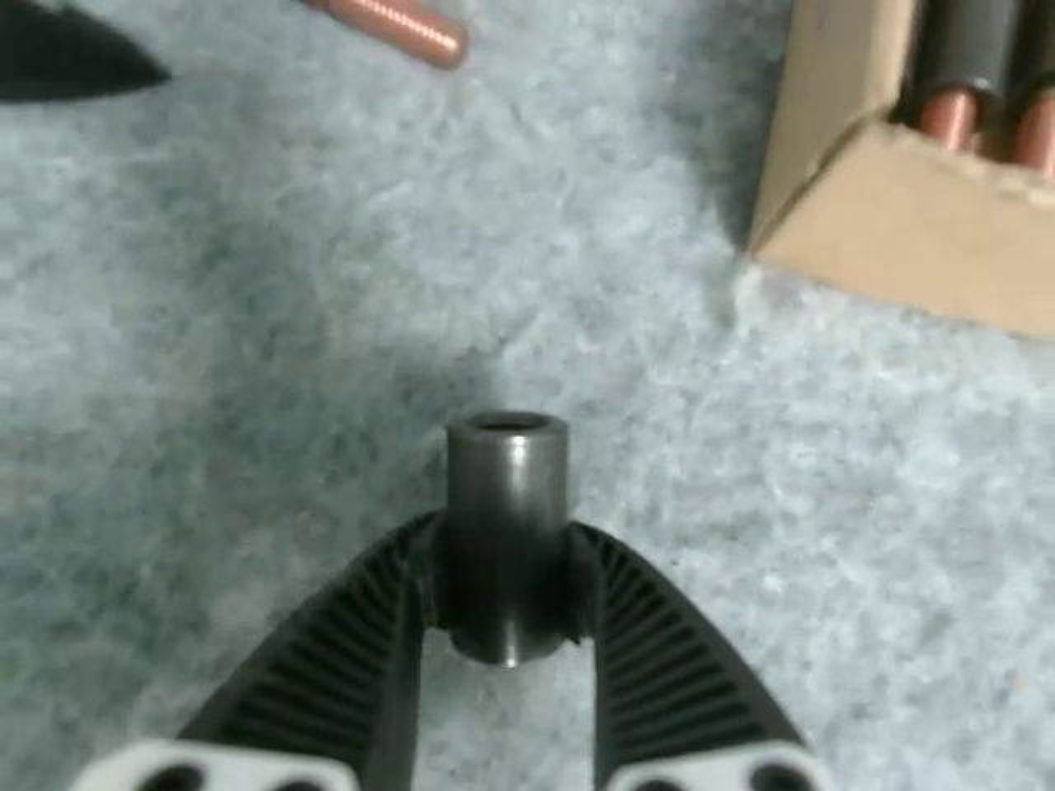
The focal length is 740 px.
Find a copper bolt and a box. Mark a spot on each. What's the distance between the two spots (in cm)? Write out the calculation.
Copper bolt: pixel (950, 114), depth ≈ 14.6 cm
Box: pixel (877, 213), depth ≈ 12.1 cm
Offset across the image ≈ 3.6 cm
Depth offset = 14.6 - 12.1 = 2.5 cm
Straight-line distance = sqrt(offset across the image^2 + depth offset^2) = sqrt(3.6^2 + 2.5^2) = 4.4 cm
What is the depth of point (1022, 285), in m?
0.131
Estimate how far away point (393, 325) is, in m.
0.143
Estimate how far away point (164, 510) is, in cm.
13.1
